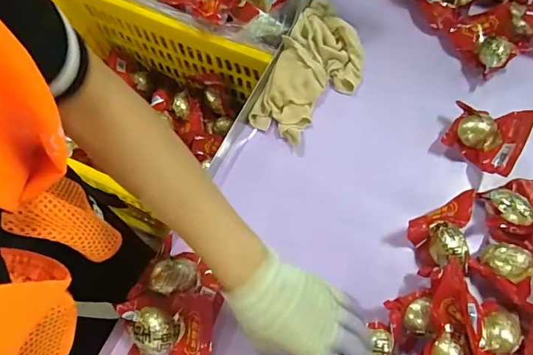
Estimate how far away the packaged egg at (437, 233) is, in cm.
51.5
